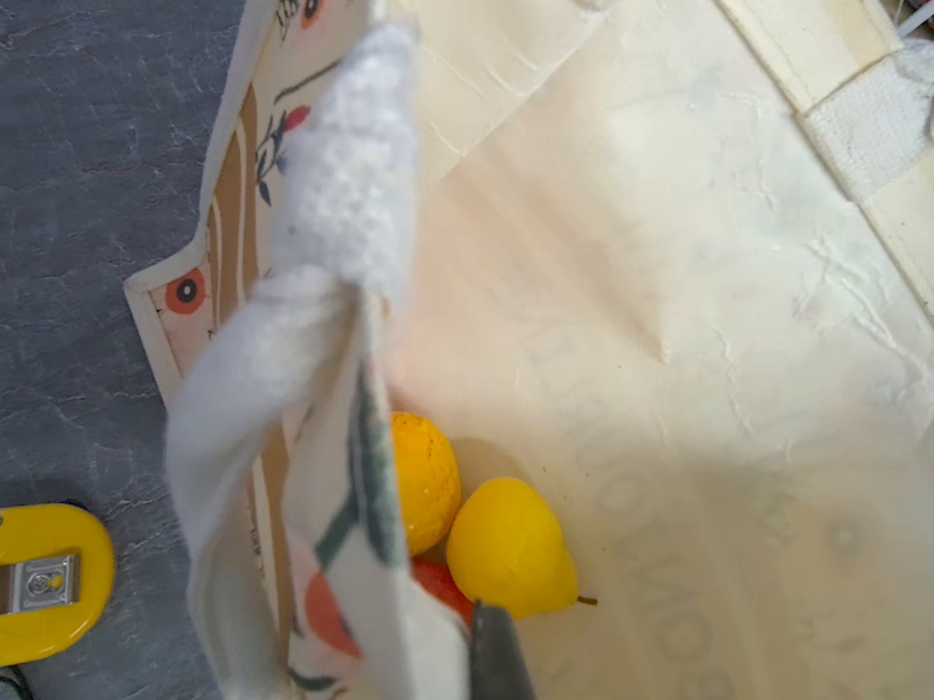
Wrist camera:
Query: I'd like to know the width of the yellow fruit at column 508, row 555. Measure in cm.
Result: It measures about 5.3 cm.
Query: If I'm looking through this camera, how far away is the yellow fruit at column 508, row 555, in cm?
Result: I'd say 26.3 cm.
